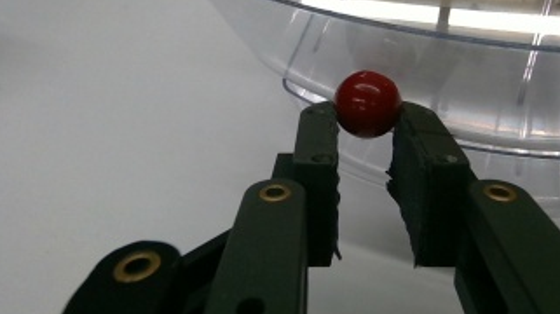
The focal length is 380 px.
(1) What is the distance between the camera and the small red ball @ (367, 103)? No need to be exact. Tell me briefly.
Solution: It's about 11 cm away.
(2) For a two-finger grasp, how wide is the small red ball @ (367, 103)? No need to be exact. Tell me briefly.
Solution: About 2 cm, judging by the image.
